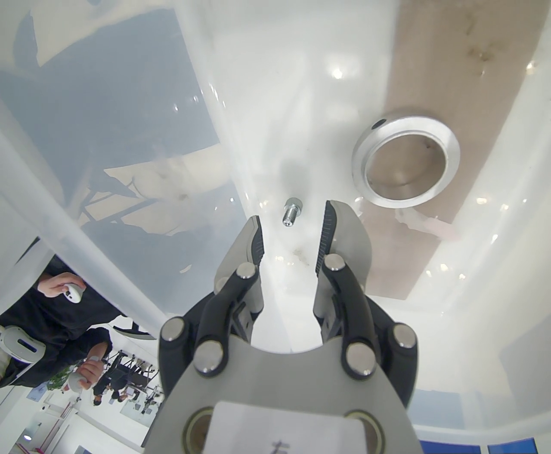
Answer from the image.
Using depth, how far is the spot at pixel [498, 81] from the small silver bolt at [289, 211]? Reply in plain English.
~12.0 centimetres

Which is nearer in depth, the small silver bolt at [289, 211] or the spot at pixel [227, 335]? Reply in plain English.
Going with the spot at pixel [227, 335].

Depth of the spot at pixel [427, 152] from the viewer? Reply in plain English.
10.9 centimetres.

What's the range from the camera to the spot at pixel [317, 235]? Reply in plain English.
Approximately 16.5 centimetres.

Does the spot at pixel [326, 162] or the spot at pixel [358, 269] sit farther from the camera? Reply in plain English.
The spot at pixel [326, 162] sits farther back.

Can you estimate how far the spot at pixel [227, 335] is from the spot at pixel [358, 269]? Reply in plain English.
5.9 centimetres or so.

For this image, determine the depth of the spot at pixel [288, 177]. Reply in plain English.
13.7 centimetres from the camera.

Are the camera and the spot at pixel [498, 81] separated by more than 15 centimetres? Return a boolean.
false

